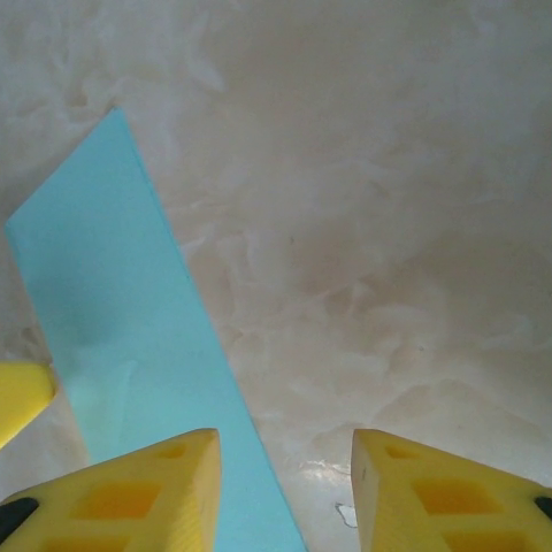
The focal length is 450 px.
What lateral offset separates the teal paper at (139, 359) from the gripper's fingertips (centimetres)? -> 5.9 to the left
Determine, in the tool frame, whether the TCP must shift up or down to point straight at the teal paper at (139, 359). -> down
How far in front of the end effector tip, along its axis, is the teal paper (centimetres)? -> 8.2
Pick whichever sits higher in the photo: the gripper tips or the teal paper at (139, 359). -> the teal paper at (139, 359)
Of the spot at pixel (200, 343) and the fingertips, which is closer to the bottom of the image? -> the fingertips
